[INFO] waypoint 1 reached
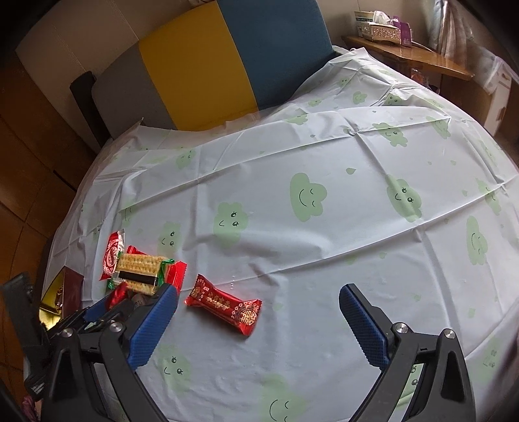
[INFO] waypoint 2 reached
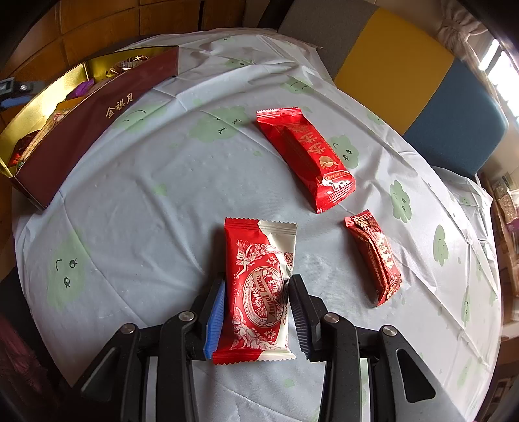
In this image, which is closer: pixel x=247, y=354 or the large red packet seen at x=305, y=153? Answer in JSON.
{"answer": "pixel x=247, y=354"}
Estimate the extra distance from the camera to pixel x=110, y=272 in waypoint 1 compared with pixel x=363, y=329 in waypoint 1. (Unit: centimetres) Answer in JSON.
{"answer_cm": 16.5}
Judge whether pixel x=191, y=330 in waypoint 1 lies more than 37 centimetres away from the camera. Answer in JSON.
{"answer": false}
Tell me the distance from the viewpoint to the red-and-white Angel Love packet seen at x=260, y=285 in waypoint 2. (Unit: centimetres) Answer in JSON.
{"answer_cm": 10.6}
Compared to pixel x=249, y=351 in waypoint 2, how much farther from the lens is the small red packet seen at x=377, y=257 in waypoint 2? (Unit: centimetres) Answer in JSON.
{"answer_cm": 4.4}
